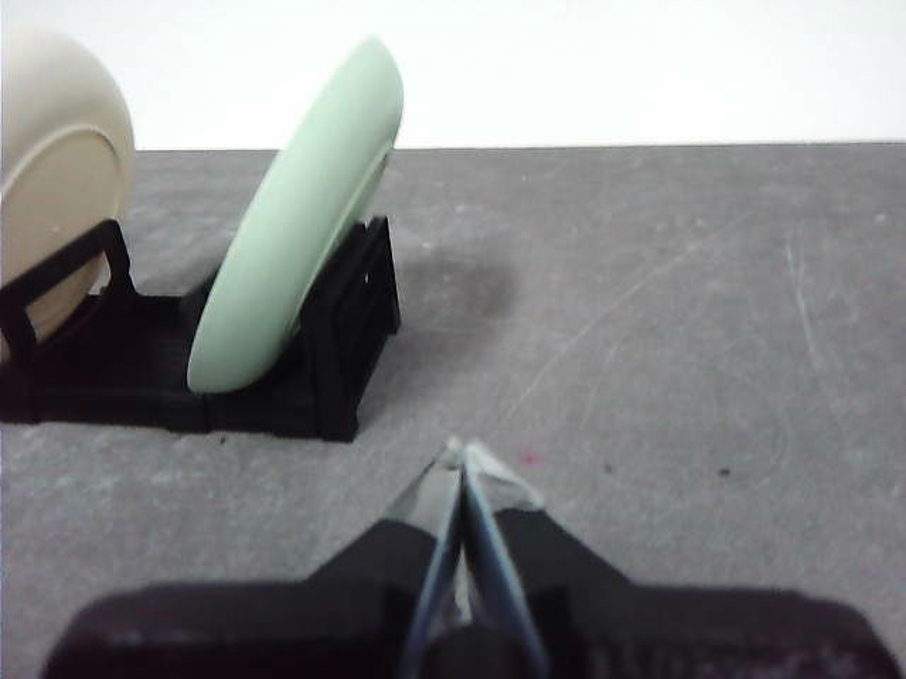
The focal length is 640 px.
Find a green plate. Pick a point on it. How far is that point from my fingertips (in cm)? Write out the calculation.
Where the fingertips would meet: at (463, 460), depth ≈ 13.4 cm
Green plate: at (290, 234), depth ≈ 24.4 cm
Forward = object depth − fingertip depth = 24.4 − 13.4 = 11.0 cm
Right of the fingertips ≈ -6.6 cm
Down from the fingertips ≈ -6.6 cm
Straight-line distance = √(forward² + right² + down²) = √(11.0² + (-6.6)² + (-6.6)²) = 14.4 cm
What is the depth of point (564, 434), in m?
0.324
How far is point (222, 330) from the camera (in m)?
0.253
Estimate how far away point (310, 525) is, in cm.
28.3
